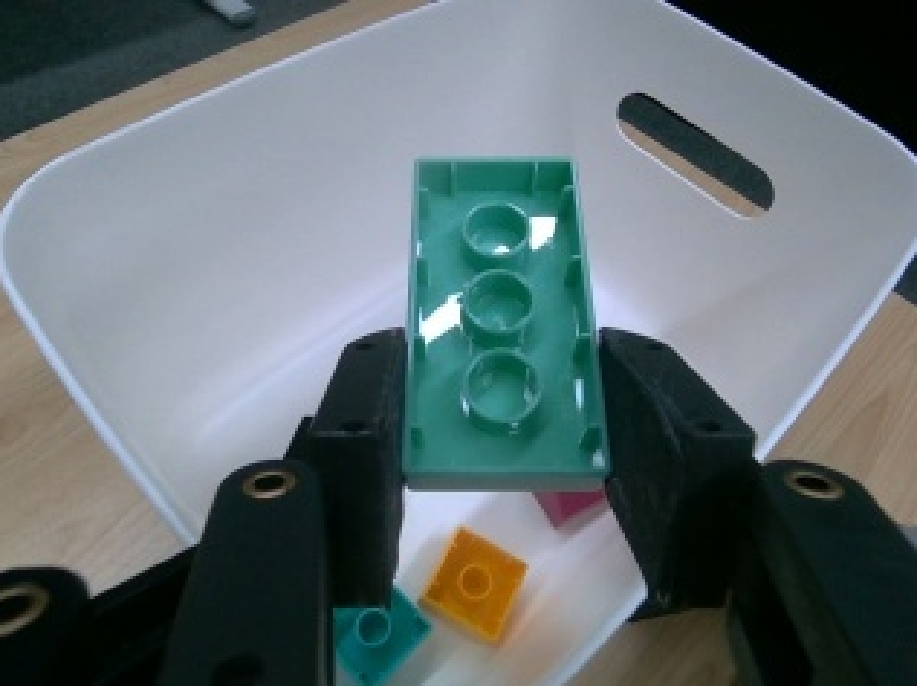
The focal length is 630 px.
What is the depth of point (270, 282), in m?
0.267
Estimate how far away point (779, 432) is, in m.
0.149
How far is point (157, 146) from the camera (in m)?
0.186
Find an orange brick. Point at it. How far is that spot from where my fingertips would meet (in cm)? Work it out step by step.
Where the fingertips would meet: at (493, 390), depth ≈ 11.4 cm
Orange brick: at (475, 580), depth ≈ 24.5 cm
Forward = object depth - fingertip depth = 24.5 - 11.4 = 13.1 cm
Right of the fingertips ≈ 0.4 cm
Down from the fingertips ≈ 8.3 cm
Straight-line distance = √(forward² + right² + down²) = √(13.1² + 0.4² + 8.3²) = 15.5 cm
